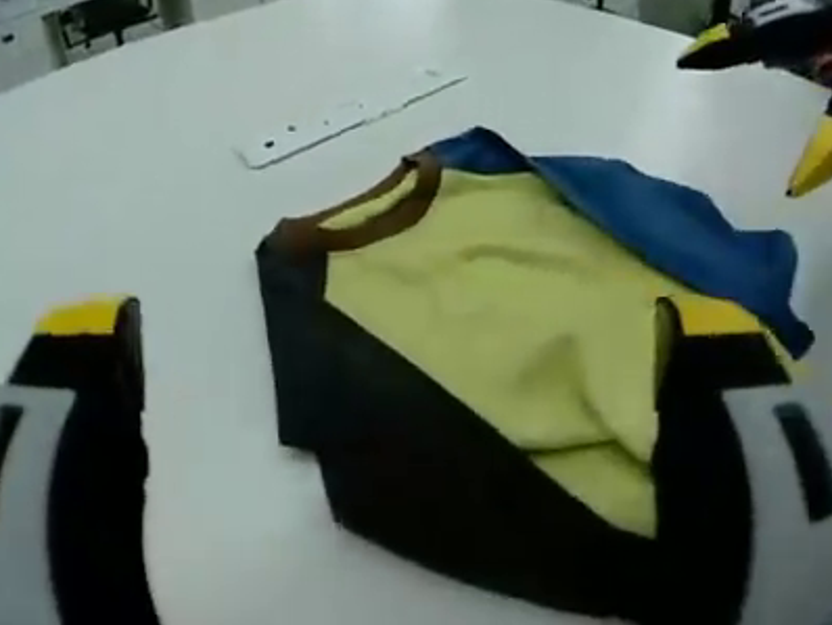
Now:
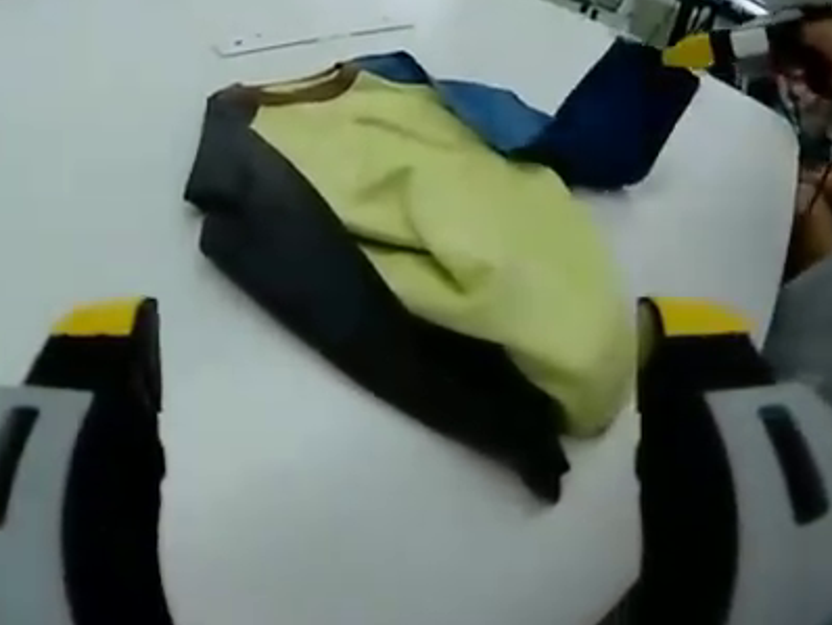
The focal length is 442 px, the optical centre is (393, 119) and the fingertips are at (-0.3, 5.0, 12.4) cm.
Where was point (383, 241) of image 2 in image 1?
[560, 446]
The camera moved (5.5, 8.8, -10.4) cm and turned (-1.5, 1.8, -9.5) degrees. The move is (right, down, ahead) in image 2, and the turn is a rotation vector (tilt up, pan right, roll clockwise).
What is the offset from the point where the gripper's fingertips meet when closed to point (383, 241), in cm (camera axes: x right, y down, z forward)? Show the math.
In image 1: (560, 446)
Lens distortion: too large to triangulate
Depth by eye ≈ 26.3 cm
Right of the camera ≈ -0.6 cm
Down from the camera ≈ 7.5 cm
Offset = (right, down, depth) − fingertips = (-0.6, 7.5, 26.3) − (-0.3, 5.0, 12.4) = (-0.3, 2.5, 13.9) cm
Between the fingers? no
